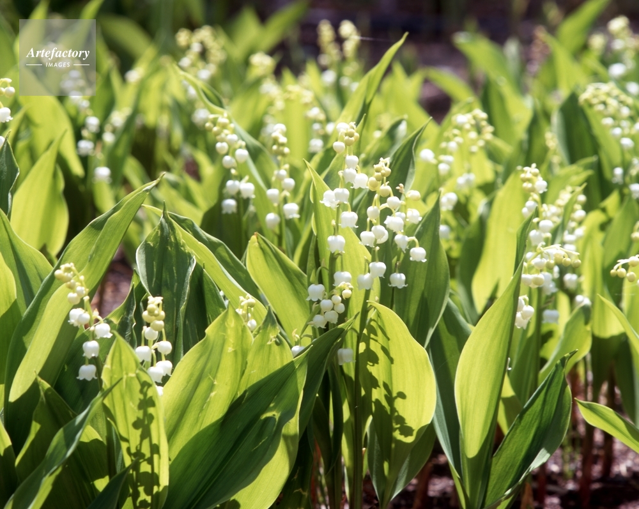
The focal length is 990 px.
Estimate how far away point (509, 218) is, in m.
0.778
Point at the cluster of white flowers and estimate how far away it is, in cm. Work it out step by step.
Position in the image: (83, 317)
Endpoints: (69, 263), (96, 377)
Size in pixels = sqrt((96 - 69)^2 + (377 - 263)^2) = 117 px
Physical size: about 6.4 cm
Depth = focal length * physical size / size in pixels = 990 * 6.4 / 117 = 54.2 cm
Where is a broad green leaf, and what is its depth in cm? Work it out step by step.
Position in the image: (52, 314)
Endpoints: (8, 431), (154, 182)
Size in pixels = sqrt((154 - 8)^2 + (431 - 182)^2) = 289 px
Physical size: about 17.1 cm
Depth = focal length * physical size / size in pixels = 990 * 17.1 / 289 = 58.6 cm
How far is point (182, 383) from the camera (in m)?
0.562
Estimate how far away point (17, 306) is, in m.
0.607
